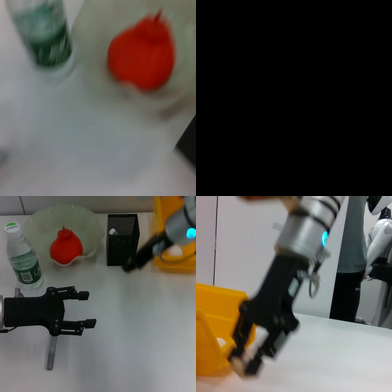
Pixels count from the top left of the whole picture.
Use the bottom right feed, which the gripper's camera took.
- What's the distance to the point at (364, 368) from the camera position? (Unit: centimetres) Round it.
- The depth is 50 centimetres.
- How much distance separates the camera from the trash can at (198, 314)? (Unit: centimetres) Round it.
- 37 centimetres from the camera.
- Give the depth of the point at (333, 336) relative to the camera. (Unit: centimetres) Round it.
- Somewhere near 65 centimetres.
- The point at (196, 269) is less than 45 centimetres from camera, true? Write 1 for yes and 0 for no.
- 0
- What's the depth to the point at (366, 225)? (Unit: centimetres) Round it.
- Around 238 centimetres.
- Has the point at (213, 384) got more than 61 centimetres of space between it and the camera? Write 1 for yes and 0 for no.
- 0
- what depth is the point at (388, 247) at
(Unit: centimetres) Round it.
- Roughly 197 centimetres from the viewpoint.
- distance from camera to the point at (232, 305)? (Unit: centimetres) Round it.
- 50 centimetres.
